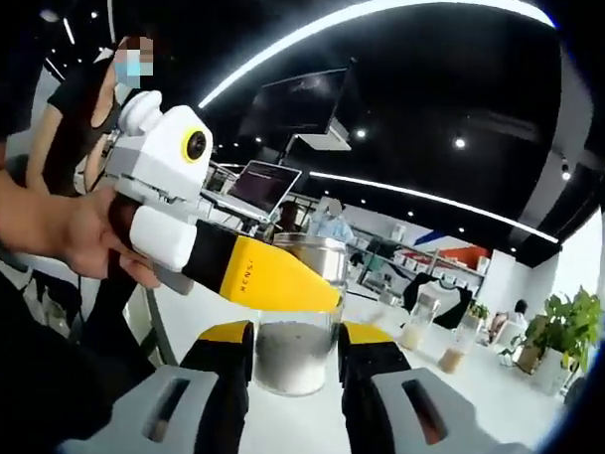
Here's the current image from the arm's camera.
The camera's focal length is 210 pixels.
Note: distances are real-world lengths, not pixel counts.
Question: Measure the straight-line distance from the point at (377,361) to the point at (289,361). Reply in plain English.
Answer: Taking depth into account, the point at (377,361) and the point at (289,361) are 0.04 m apart.

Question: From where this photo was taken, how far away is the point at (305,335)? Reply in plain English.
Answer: The z-distance from the camera to the point at (305,335) is 0.09 m.

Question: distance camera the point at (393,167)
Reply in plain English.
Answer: The depth of the point at (393,167) is 3.85 m.

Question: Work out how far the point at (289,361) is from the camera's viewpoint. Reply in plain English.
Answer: Seen from the camera, the point at (289,361) lies at a depth of 0.09 m.

